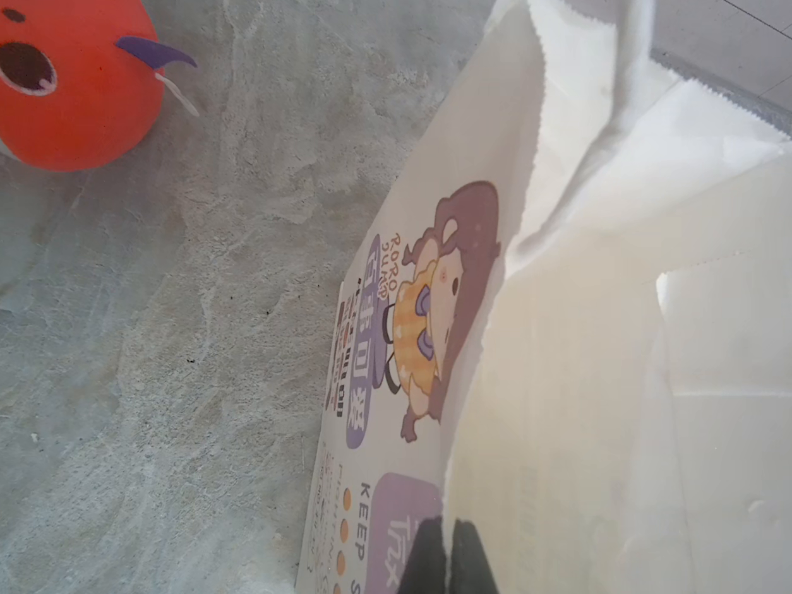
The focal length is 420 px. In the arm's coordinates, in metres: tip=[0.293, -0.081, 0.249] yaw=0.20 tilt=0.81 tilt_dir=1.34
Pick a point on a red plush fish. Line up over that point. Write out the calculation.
Red plush fish: pixel (2, 24)
Going straight down, the gripper lands at: (391, 511)
Gap right in the picture ≈ -0.167 m
Gap up in the picture ≈ 0.201 m
Picture right, in the arm's axes = (cos(yaw), sin(yaw)) = (cos(0.20), sin(0.20)) = (0.980, 0.199)
Picture up, in the arm's axes = (-sin(yaw), cos(yaw)) = (-0.199, 0.980)
Move = gap right · picture right + gap up · picture up = -0.167 · (0.980, 0.199) + 0.201 · (-0.199, 0.980) = (-0.204, 0.164) m
Target = tip + move = (0.293, -0.081) + (-0.204, 0.164) = (0.089, 0.083) m
Length of the move = √((-0.204)² + 0.164²) = 0.262 m
Lined up already (within 0.02 m)? 0.262 ≥ 0.02, so no
